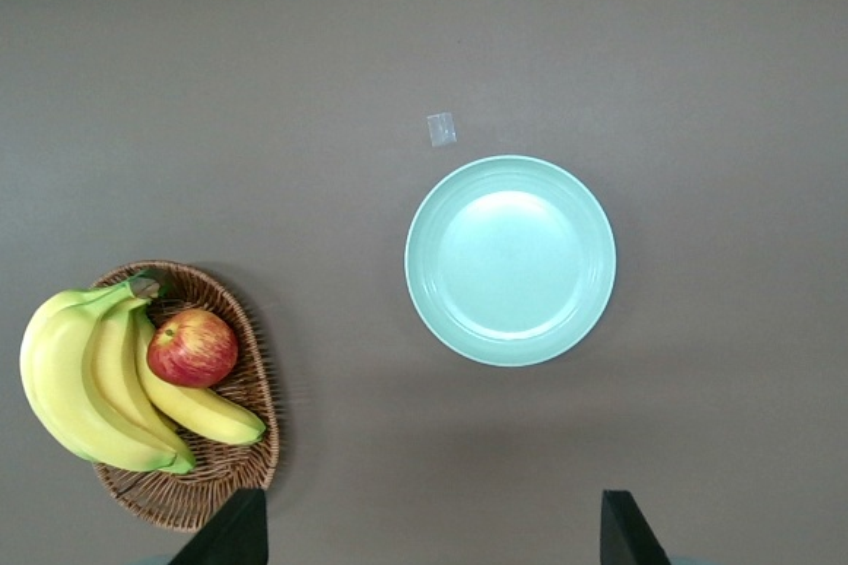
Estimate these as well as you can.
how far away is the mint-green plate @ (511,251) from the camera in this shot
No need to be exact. Estimated at 55 cm.
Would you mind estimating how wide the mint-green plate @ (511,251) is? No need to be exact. Probably around 20 cm.
